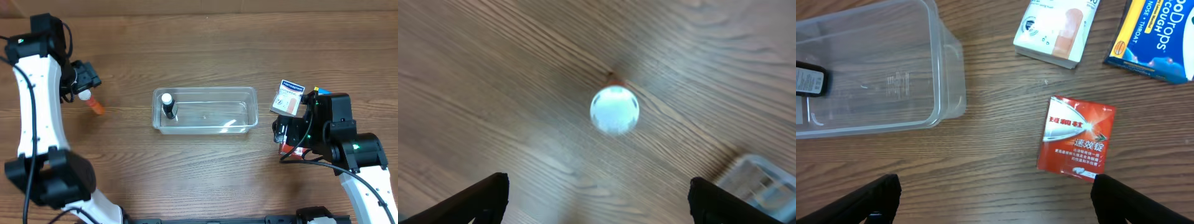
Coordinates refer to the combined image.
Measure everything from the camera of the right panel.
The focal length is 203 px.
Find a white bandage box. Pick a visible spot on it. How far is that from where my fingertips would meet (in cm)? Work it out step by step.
Where the fingertips would meet: pixel (992, 185), depth ~ 9.5 cm
White bandage box: pixel (1057, 28), depth ~ 22.4 cm
Forward = object depth - fingertip depth = 22.4 - 9.5 = 12.9 cm
Right of the fingertips ~ 7.2 cm
Down from the fingertips ~ -12.7 cm
Distance = sqrt(forward**2 + right**2 + down**2) = sqrt(12.9**2 + 7.2**2 + (-12.7)**2) = 19.5 cm
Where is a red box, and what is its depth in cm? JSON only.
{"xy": [1076, 143], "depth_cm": 22.5}
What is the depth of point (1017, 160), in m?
0.270
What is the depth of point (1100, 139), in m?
0.219
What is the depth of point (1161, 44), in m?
0.205
